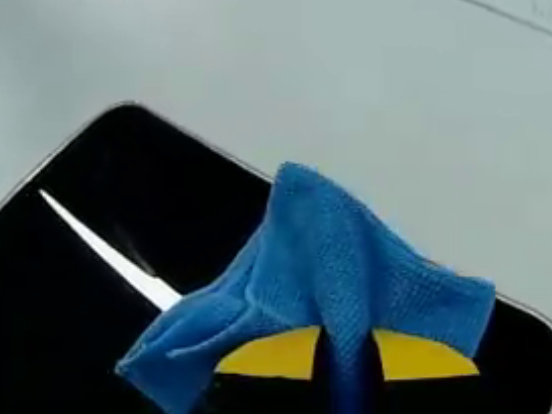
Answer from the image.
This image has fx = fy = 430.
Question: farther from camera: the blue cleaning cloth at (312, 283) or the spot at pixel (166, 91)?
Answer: spot at pixel (166, 91)

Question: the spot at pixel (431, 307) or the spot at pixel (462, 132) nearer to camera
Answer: spot at pixel (431, 307)

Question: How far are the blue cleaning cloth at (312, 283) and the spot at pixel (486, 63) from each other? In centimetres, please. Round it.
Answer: 18

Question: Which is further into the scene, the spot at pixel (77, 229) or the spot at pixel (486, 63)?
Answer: spot at pixel (486, 63)

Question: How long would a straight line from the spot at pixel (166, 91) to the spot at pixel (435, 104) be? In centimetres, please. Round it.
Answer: 14

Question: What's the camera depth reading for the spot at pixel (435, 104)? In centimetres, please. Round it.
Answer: 20

